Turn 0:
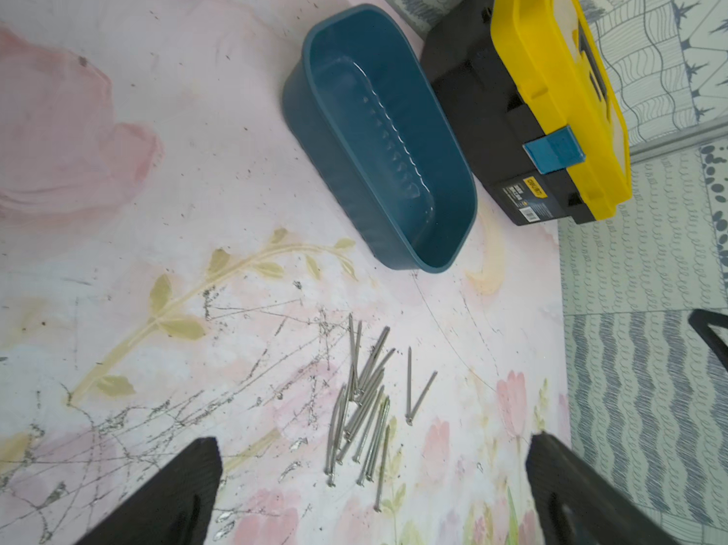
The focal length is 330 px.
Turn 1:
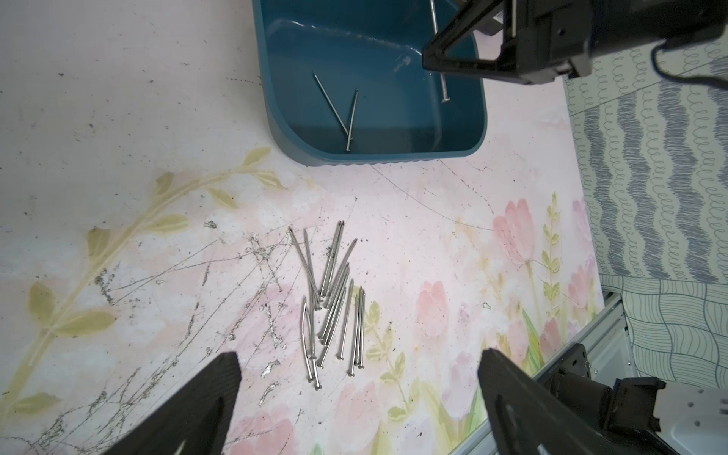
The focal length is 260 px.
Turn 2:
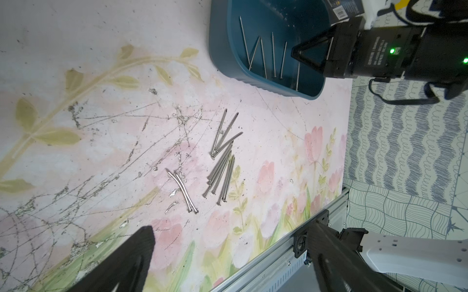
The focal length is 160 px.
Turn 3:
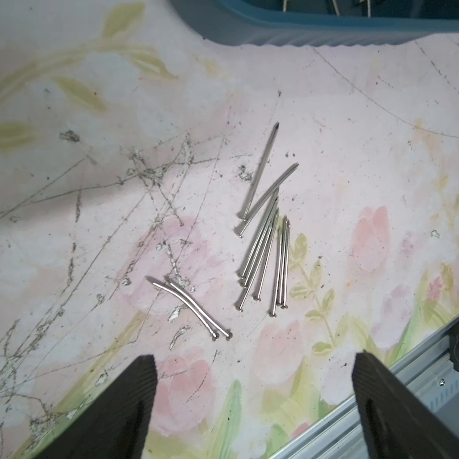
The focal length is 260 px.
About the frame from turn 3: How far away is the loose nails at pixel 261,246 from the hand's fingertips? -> Approx. 12.4 centimetres
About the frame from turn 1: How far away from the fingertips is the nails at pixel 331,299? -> Approx. 16.7 centimetres
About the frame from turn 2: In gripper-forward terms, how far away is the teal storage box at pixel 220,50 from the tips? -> Approx. 16.9 centimetres
